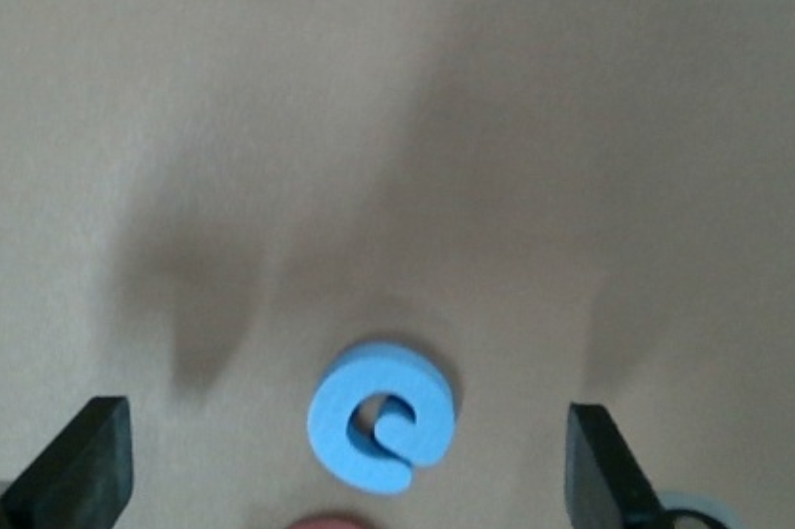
1. Camera distance of the blue foam letter? A rough figure will do.
6 inches
